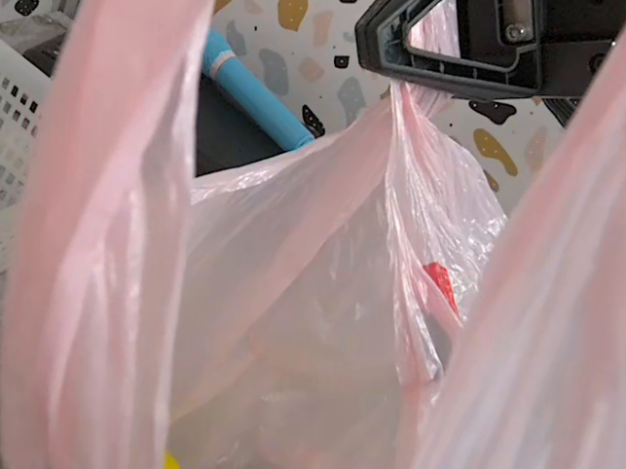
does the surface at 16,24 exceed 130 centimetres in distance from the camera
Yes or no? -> No.
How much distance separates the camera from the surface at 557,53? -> About 25.3 centimetres.
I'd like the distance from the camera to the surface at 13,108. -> About 46.4 centimetres.
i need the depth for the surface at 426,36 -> About 23.6 centimetres.
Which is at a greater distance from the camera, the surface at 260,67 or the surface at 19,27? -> The surface at 260,67.
